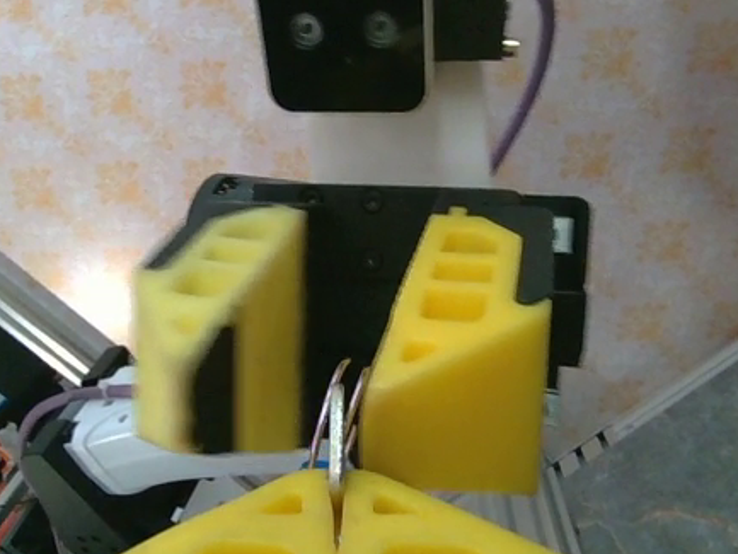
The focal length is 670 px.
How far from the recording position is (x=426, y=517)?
0.078 m

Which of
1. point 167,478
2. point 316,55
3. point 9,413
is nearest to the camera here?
point 316,55

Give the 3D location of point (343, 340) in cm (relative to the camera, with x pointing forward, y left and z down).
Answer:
(17.9, 0.7, 1.7)

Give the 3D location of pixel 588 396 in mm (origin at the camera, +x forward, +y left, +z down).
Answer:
(760, -246, 133)

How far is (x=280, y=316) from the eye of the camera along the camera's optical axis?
14.0cm

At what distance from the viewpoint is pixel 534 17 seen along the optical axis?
0.592 m

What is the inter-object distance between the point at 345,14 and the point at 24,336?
0.681 m

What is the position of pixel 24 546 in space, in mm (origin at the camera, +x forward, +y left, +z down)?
(3335, 1748, 1366)

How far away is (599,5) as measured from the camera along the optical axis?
586mm

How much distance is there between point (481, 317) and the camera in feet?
0.370

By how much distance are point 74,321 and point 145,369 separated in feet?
2.249

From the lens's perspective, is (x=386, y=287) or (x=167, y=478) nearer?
(x=386, y=287)

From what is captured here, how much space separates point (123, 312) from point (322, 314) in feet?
2.041

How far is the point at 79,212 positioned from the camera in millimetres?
688

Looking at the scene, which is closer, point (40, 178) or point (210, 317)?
point (210, 317)

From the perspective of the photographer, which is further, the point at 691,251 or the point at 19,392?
the point at 19,392

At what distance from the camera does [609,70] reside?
61.0 centimetres

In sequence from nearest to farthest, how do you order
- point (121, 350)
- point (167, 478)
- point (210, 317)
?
point (210, 317), point (167, 478), point (121, 350)

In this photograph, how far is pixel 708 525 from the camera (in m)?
0.542

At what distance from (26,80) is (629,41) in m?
0.572

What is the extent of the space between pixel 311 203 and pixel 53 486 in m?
0.308

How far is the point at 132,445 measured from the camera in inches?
14.52

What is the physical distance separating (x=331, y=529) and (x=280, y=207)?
3.93 inches
